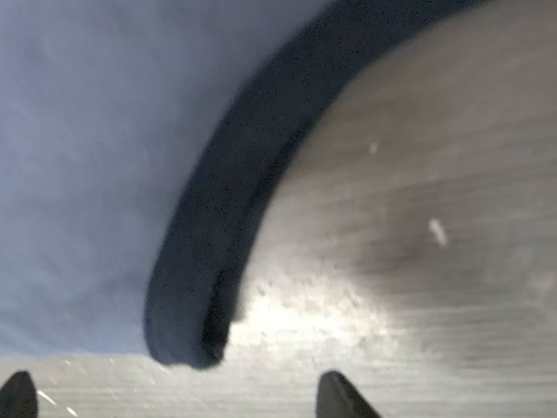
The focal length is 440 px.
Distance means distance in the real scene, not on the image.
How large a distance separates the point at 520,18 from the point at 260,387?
0.116 metres

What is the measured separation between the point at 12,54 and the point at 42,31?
0.015 m

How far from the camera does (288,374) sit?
0.475 ft

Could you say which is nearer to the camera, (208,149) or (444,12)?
(444,12)

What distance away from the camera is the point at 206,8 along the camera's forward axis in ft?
0.372

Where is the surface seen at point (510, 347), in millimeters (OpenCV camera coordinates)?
(53, 30, 127)

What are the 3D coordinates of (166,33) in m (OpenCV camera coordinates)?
(-0.032, -0.047, 0.117)

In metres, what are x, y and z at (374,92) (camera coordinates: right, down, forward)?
(0.023, -0.027, 0.114)

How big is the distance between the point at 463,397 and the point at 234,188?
77 millimetres

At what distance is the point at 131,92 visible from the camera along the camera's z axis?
12.5cm

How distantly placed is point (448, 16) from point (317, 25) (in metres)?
0.029

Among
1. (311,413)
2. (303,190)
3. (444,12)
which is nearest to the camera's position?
(444,12)

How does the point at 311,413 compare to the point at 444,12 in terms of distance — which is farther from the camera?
the point at 311,413

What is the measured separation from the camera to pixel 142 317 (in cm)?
15.1

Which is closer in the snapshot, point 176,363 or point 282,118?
point 282,118

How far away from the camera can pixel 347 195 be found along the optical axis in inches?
4.88

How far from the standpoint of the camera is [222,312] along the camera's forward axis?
14.4 centimetres

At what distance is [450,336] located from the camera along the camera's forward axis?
0.130 m

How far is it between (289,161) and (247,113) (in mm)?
17

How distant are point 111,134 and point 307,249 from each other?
0.067m

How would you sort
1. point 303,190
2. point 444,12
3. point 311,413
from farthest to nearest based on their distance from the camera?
point 311,413 → point 303,190 → point 444,12

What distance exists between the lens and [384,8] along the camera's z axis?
107mm

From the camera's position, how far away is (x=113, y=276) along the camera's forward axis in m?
0.149
